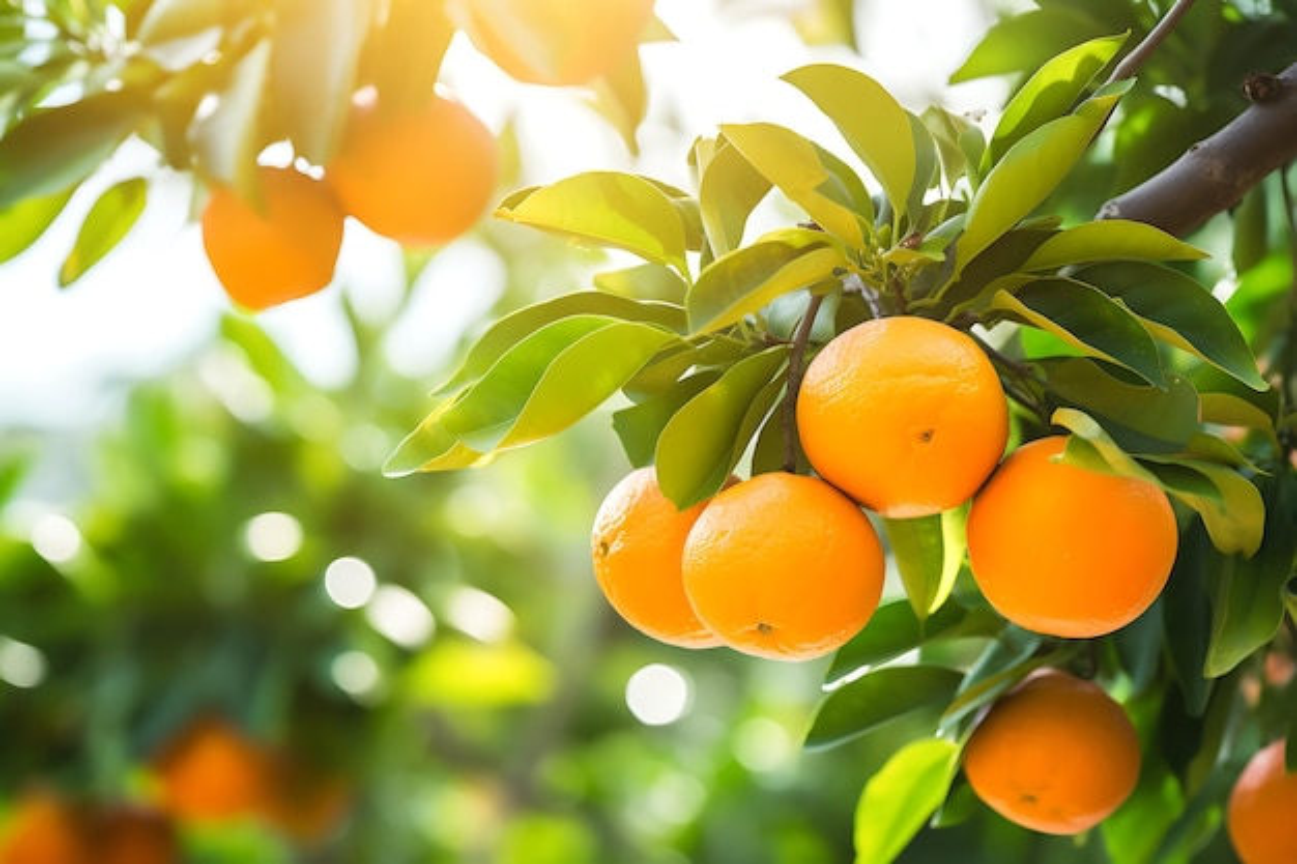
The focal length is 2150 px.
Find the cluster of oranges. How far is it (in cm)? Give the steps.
Pixel: (896, 469)
Endpoints: (593, 543), (1161, 490)
Apparent size = sqrt((1161 - 593)**2 + (543 - 490)**2) = 570 px
Physical size ~ 19.6 cm
Distance = focal length * physical size / apparent size = 2150 * 19.6 / 570 = 73.9 cm
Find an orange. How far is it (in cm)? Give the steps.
Pixel: (904, 415)
Endpoints: (802, 382), (1003, 448)
Apparent size = sqrt((1003 - 802)**2 + (448 - 382)**2) = 212 px
Physical size ~ 7.2 cm
Distance = focal length * physical size / apparent size = 2150 * 7.2 / 212 = 73.0 cm
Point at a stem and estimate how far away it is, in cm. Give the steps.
Pixel: (796, 382)
Endpoints: (784, 469), (811, 295)
Apparent size = sqrt((811 - 784)**2 + (469 - 295)**2) = 176 px
Physical size ~ 6.3 cm
Distance = focal length * physical size / apparent size = 2150 * 6.3 / 176 = 77.0 cm
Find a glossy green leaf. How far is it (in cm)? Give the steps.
Pixel: (552, 313)
Endpoints: (436, 390), (682, 309)
Apparent size = sqrt((682 - 436)**2 + (390 - 309)**2) = 259 px
Physical size ~ 10.0 cm
Distance = focal length * physical size / apparent size = 2150 * 10.0 / 259 = 83.0 cm
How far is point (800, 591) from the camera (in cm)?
73.9
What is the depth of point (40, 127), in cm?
86.4
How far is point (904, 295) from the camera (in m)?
0.793
